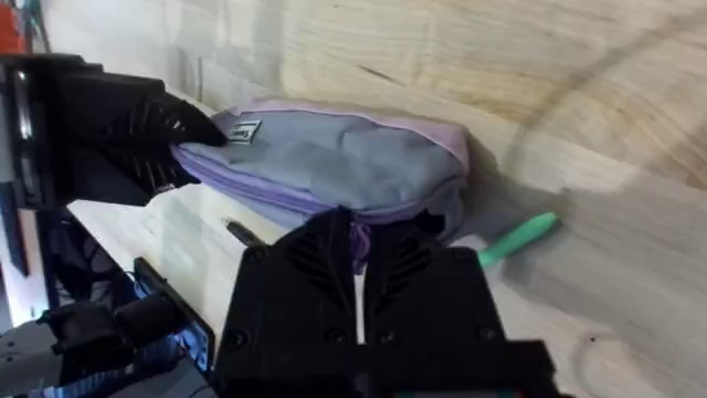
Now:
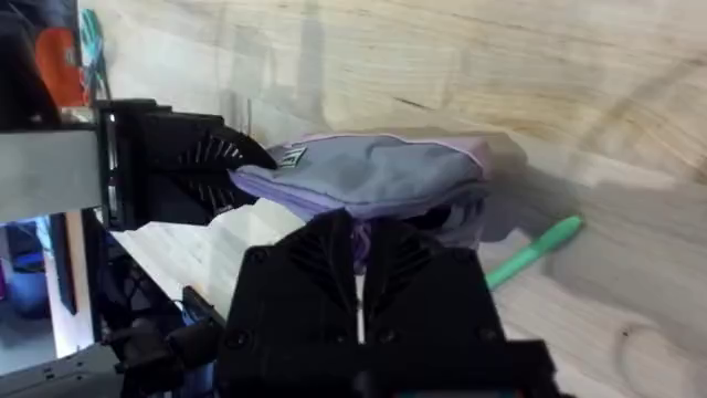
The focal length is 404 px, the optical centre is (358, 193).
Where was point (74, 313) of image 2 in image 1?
[27, 277]
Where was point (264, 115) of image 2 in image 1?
[216, 77]
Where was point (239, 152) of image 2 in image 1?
[181, 123]
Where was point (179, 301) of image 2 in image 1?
[131, 272]
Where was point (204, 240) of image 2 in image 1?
[156, 210]
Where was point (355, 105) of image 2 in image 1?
[316, 72]
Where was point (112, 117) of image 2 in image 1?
[21, 77]
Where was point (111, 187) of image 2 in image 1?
[24, 159]
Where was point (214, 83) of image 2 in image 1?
[162, 37]
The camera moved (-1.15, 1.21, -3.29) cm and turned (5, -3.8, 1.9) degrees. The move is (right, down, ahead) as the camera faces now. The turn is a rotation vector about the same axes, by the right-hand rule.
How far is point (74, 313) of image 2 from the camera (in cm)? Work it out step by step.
Match in image 1: (27, 277)
Lens distortion: small
Without the rotation = (27, 277) rotated by (-5, 3.8, -1.9) degrees = (66, 320)
Shift in x = 66 - 74 = -8 px, too small to triangulate
Depth by eye ≈ 158.1 cm
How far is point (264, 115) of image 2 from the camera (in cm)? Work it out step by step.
Match in image 1: (216, 77)
Lens distortion: small
Without the rotation = (216, 77) rotated by (-5, 3.8, -1.9) degrees = (245, 120)
Shift in x = 245 - 264 = -19 px
Pixels from centre = 245 - 358 = -113 px
Depth = (focal length * move right - pixels from centre * move ahead) / shift = (404 * (-1.15) - (-113) * (-3.29)) / (-19) = (-464.6 - 371.77) / (-19) = -836.37 / (-19) = 44.0 cm
